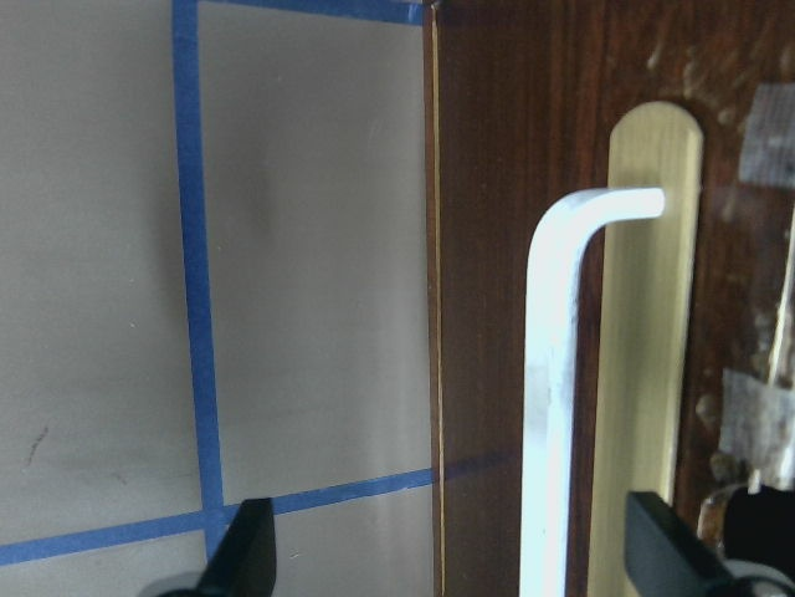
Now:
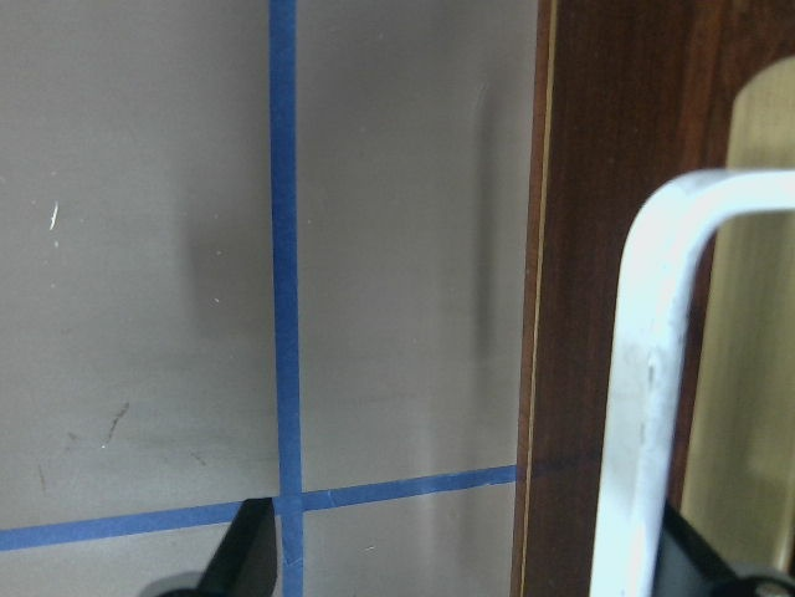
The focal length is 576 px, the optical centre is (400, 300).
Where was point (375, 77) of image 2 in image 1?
[276, 116]
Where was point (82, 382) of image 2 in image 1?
[0, 409]
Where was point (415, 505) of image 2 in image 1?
[336, 512]
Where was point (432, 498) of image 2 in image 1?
[352, 504]
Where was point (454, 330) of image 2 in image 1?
[363, 344]
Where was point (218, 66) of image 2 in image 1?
[125, 108]
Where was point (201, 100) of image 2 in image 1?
[110, 139]
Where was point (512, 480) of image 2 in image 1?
[428, 483]
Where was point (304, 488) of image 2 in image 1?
[226, 501]
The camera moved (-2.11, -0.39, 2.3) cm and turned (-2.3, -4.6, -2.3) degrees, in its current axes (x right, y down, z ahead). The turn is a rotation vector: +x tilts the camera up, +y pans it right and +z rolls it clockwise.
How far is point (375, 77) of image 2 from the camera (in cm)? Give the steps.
Match in image 1: (276, 116)
Lens distortion: small
Without the rotation = (276, 116) rotated by (2.3, 4.6, 2.3) degrees = (330, 89)
Parallax in x = 330 − 375 = -45 px
Pixels from centre = 330 − 400 = -70 px
Depth = (focal length × move right − pixels from centre × move ahead) ÷ parallax = (576 × (-2.11) − (-70) × 2.3) ÷ (-45) = (-1215.36 − (-161)) ÷ (-45) = -1054.36 ÷ (-45) = 23.4 cm
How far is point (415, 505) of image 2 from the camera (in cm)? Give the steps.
Match in image 1: (336, 512)
Lens distortion: small
Without the rotation = (336, 512) rotated by (2.3, 4.6, 2.3) degrees = (375, 483)
Parallax in x = 375 − 415 = -40 px
Pixels from centre = 375 − 400 = -25 px
Depth = (focal length × move right − pixels from centre × move ahead) ÷ parallax = (576 × (-2.11) − (-25) × 2.3) ÷ (-40) = (-1215.36 − (-57.5)) ÷ (-40) = -1157.86 ÷ (-40) = 28.9 cm
